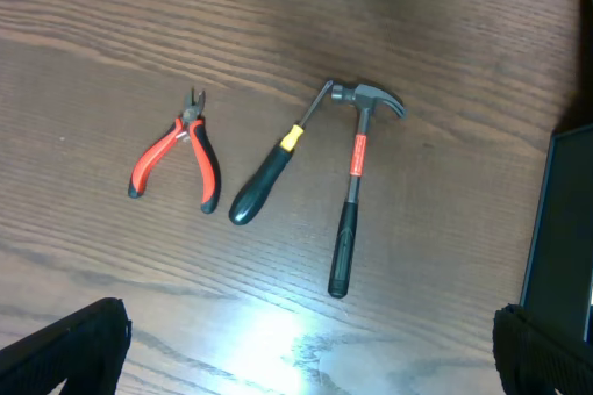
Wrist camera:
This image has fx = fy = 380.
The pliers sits 33.6 cm from the camera.
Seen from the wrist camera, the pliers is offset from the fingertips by 11.1 cm to the left.
